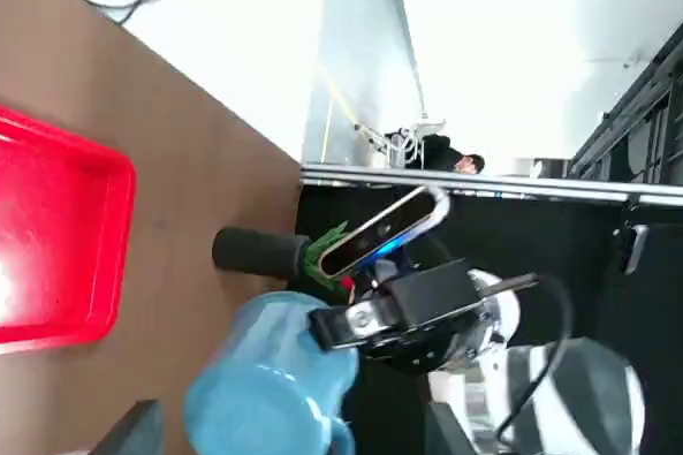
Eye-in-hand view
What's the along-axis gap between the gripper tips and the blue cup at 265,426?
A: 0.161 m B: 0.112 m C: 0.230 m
B
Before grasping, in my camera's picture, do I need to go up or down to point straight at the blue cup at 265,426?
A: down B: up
A
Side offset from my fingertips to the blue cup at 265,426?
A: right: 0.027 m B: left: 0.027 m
B
